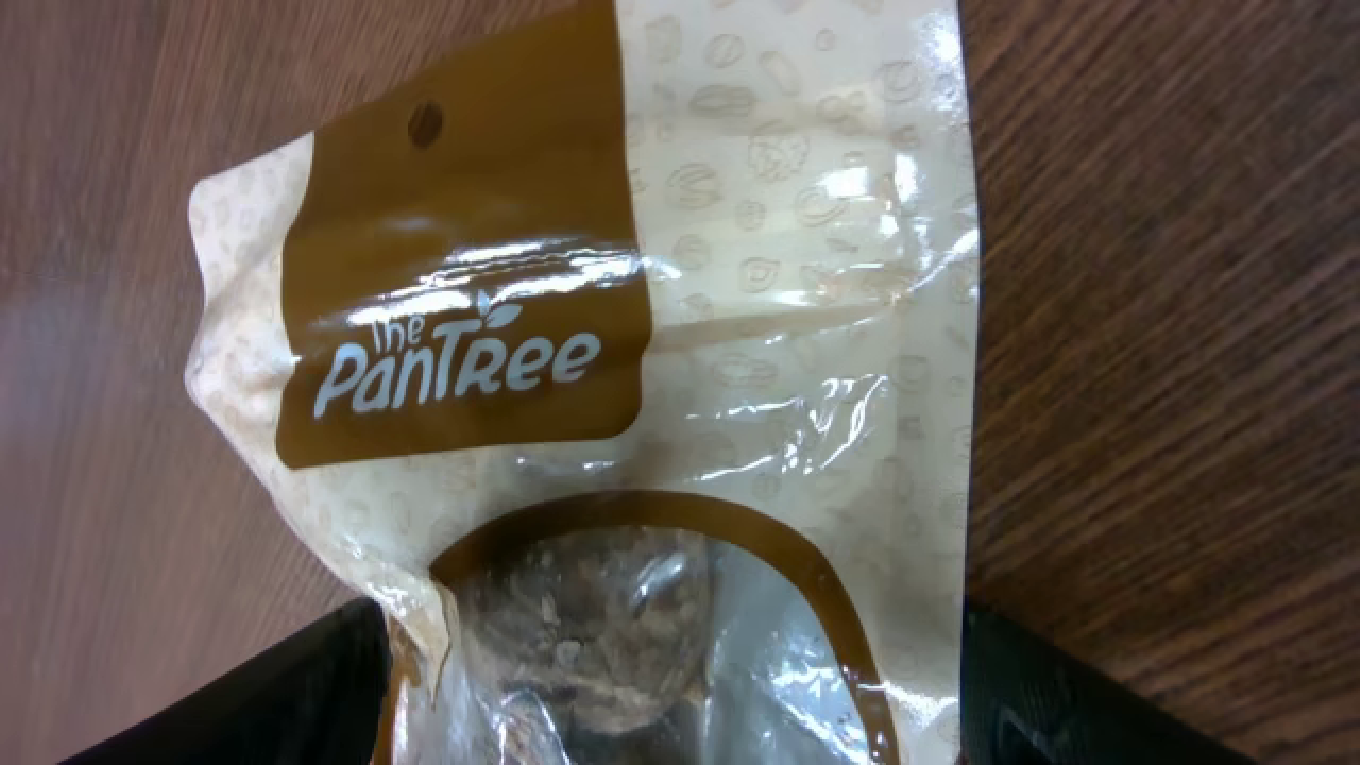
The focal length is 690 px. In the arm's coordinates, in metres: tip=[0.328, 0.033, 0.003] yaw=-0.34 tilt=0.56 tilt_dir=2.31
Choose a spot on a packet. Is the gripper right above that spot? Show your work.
Packet: at (579, 375)
Where the gripper would land: (672, 632)
Gap right in the image ≈ -0.013 m
Gap up in the image ≈ 0.036 m
Image right, in the arm's axes = (cos(yaw), sin(yaw)) = (cos(-0.34), sin(-0.34)) = (0.943, -0.333)
Image up, in the arm's axes = (-sin(yaw), cos(yaw)) = (0.333, 0.943)
Move = gap right × image right + gap up × image up = -0.013 × (0.943, -0.333) + 0.036 × (0.333, 0.943) = (0.000, 0.038) m
Goal = tip + move = (0.328, 0.033) + (0.000, 0.038) = (0.328, 0.071) m
Distance to move = √(0.000² + 0.038²) = 0.038 m
Lined up (within 0.02 m)? 0.038 ≥ 0.02, so no
